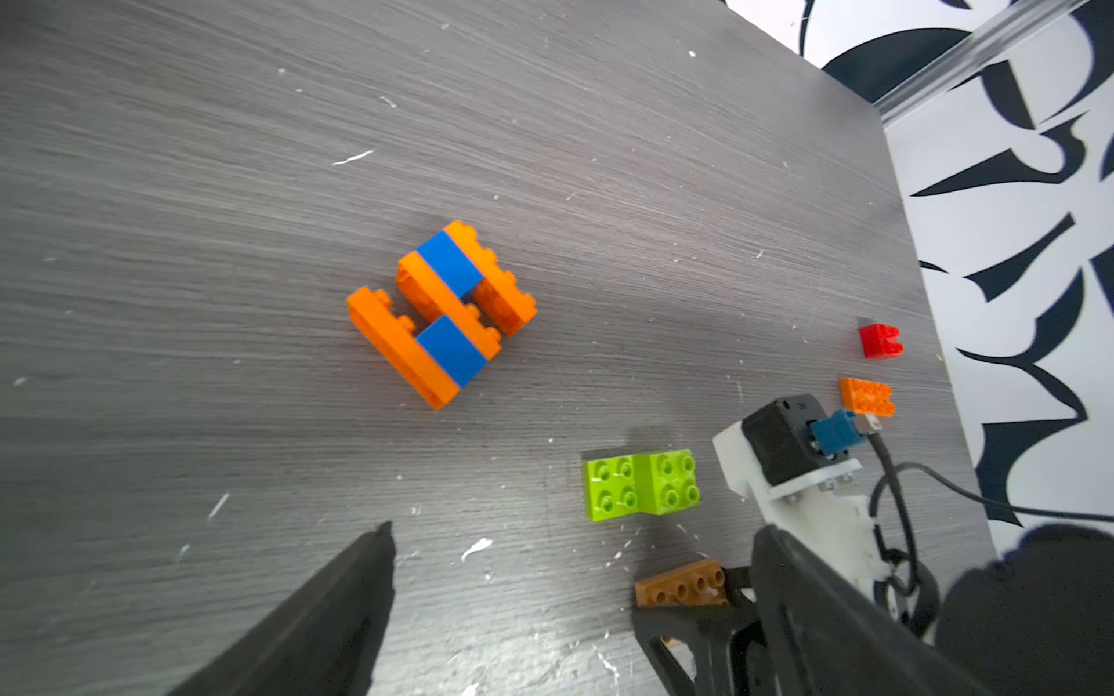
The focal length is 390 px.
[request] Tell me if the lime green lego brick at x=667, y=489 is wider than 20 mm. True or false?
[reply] true
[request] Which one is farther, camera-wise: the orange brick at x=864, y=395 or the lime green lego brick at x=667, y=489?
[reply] the orange brick
